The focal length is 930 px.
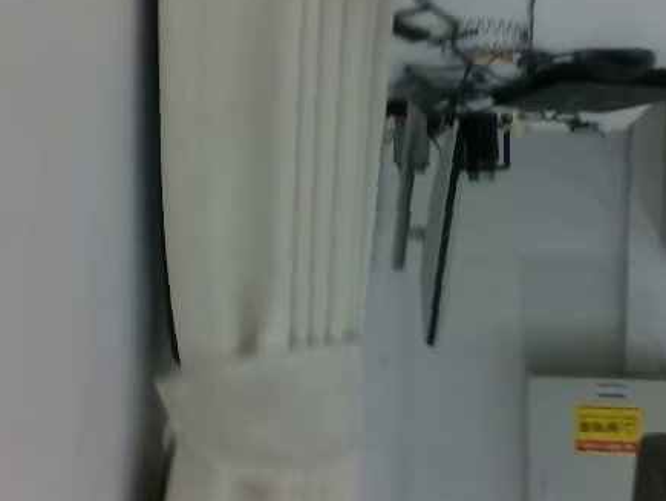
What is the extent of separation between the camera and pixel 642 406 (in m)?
3.34

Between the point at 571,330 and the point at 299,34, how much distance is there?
2.80 m

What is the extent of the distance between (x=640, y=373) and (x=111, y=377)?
114.23 inches

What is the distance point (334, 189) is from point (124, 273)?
190mm

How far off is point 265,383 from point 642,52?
1.05 metres

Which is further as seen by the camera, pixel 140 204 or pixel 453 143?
pixel 453 143

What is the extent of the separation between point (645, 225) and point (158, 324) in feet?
8.98

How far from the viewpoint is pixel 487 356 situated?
3447mm

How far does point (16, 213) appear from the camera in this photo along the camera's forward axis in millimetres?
608

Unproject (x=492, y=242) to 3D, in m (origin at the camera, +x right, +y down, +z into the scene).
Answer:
(0.586, -0.028, 3.400)

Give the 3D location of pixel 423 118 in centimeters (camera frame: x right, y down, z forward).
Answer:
(23.2, -34.0, 238.4)

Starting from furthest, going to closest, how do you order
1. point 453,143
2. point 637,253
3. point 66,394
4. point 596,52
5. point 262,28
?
point 637,253
point 453,143
point 596,52
point 262,28
point 66,394

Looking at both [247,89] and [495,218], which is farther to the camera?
[495,218]

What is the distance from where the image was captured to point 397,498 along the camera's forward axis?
3.58m

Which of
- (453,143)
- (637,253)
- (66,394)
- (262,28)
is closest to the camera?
(66,394)

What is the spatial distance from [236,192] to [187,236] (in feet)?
0.18

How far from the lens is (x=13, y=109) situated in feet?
1.96

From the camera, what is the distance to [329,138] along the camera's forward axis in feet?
2.62

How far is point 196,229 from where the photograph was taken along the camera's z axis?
78.5cm

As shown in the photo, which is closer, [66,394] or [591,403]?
[66,394]

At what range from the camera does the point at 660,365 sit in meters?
3.31

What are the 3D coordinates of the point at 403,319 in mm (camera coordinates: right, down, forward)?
(261, 256, 3443)

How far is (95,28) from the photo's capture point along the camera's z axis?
2.291ft
